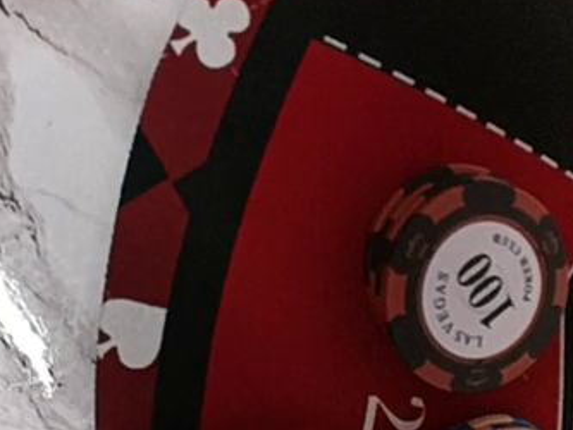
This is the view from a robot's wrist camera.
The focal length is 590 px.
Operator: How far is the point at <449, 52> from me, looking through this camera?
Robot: 11.7 centimeters
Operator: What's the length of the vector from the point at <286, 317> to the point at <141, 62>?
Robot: 5.6 centimeters
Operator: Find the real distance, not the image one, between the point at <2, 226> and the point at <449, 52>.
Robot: 9.6 centimeters
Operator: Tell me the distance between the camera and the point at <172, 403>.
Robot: 11.0 centimeters
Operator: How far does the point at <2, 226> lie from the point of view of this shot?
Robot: 10.5 centimeters
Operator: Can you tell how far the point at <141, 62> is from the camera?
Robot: 10.8 centimeters
